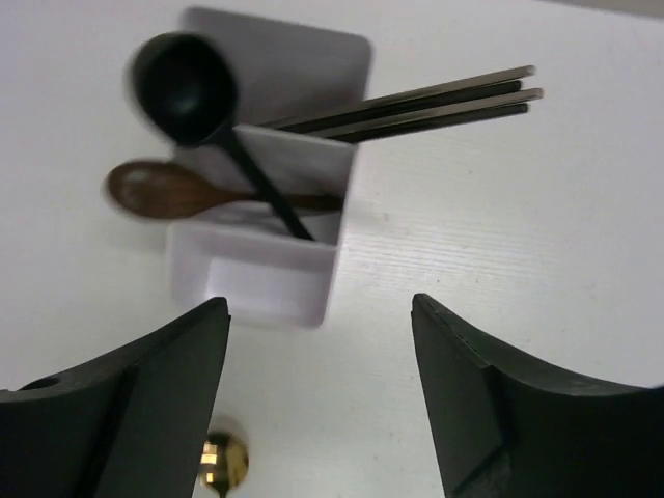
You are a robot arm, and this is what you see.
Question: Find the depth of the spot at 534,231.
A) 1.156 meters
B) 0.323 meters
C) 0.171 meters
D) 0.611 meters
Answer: B

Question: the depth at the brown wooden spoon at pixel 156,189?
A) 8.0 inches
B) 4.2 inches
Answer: A

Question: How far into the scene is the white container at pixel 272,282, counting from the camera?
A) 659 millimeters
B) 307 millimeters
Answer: B

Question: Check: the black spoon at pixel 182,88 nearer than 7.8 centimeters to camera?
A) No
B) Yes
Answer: A

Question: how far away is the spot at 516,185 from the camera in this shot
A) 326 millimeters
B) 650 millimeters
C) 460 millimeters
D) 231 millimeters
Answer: A

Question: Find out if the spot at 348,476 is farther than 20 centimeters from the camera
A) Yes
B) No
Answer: A

